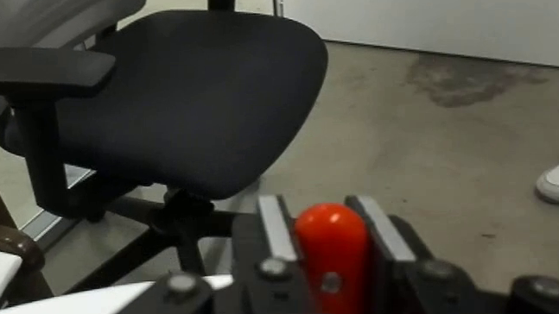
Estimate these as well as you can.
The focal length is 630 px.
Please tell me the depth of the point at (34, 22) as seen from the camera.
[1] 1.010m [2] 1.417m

1

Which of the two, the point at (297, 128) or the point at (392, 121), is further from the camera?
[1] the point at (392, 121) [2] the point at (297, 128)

1

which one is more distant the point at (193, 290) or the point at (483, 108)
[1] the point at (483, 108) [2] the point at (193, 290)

1

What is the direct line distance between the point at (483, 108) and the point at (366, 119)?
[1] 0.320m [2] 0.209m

1

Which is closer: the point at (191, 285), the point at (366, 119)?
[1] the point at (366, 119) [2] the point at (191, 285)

2

